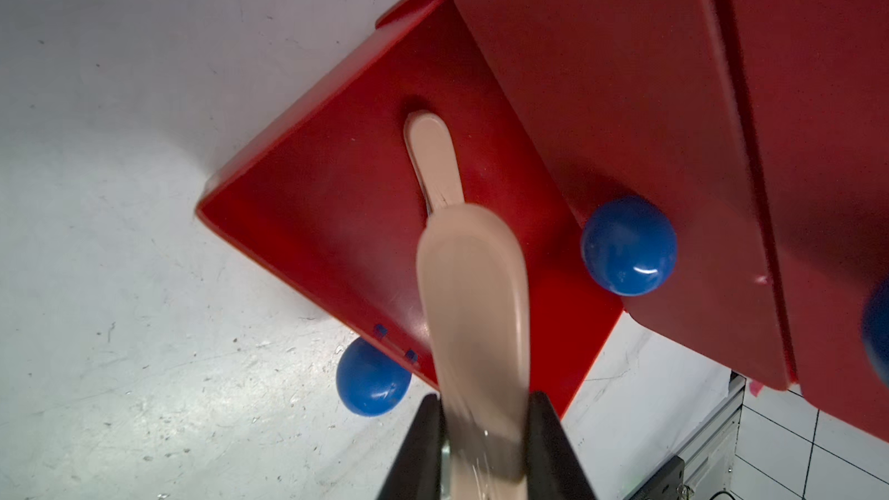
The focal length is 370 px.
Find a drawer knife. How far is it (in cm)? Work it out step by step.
Location: (432, 152)
Endpoints: (413, 167), (455, 153)
Span in the image = sqrt((455 - 413)^2 + (167 - 153)^2) = 44 px
Real span ≈ 2.3 cm
Depth = focal length * real span / span in the image = 370 * 2.3 / 44 = 19.3 cm
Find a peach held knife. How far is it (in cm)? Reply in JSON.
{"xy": [474, 302], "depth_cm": 8.0}
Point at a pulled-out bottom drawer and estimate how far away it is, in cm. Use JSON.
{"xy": [318, 207], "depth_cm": 17.2}
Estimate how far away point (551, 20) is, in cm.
9.7
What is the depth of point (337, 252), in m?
0.180
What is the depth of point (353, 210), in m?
0.182
